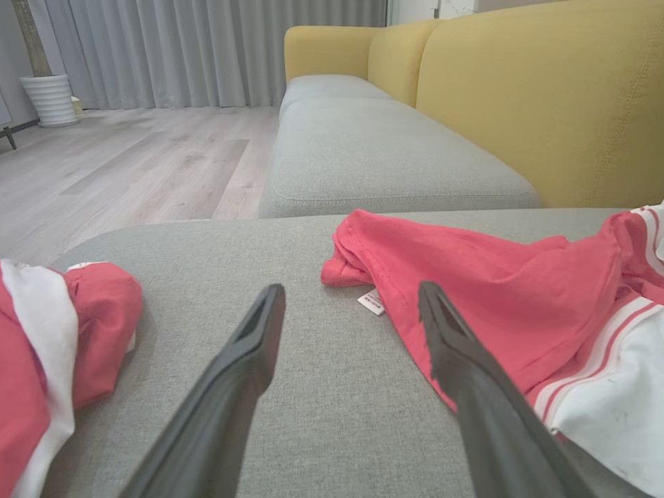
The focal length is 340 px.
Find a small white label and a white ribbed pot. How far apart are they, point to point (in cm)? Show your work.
Small white label: at (369, 299), depth ≈ 29.2 cm
White ribbed pot: at (46, 88), depth ≈ 250.1 cm
Gap in the image plane ≈ 274.3 cm
Depth gap = 250.1 − 29.2 = 220.9 cm
Total distance = √(gap in the image plane² + depth gap²) = √(274.3² + 220.9²) = 352.2 cm
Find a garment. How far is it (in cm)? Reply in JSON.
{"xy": [615, 319], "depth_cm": 23.0}
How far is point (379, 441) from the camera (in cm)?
19.5
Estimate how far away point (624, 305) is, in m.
0.238
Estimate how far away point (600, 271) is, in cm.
24.0
